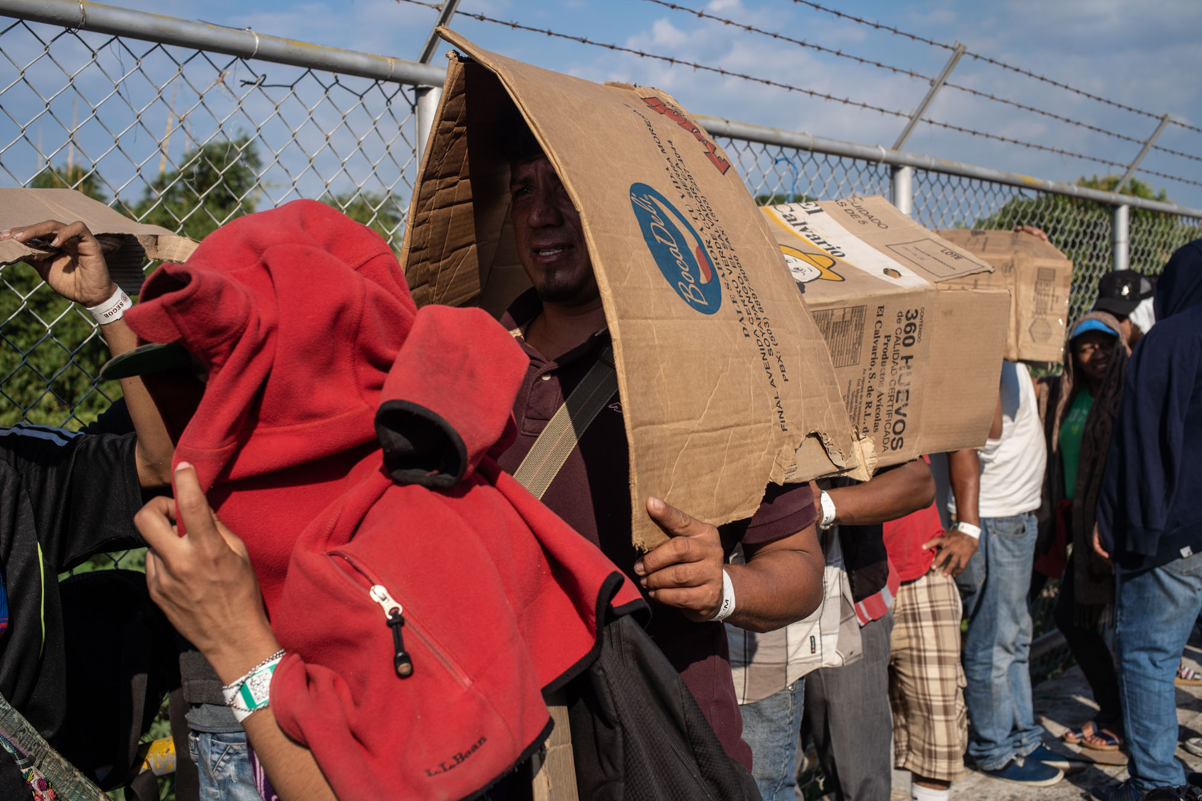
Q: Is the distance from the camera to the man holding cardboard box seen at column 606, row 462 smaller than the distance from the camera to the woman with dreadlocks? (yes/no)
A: yes
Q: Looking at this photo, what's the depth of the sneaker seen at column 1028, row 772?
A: 3.19 metres
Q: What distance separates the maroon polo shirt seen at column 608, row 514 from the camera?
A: 1.52 metres
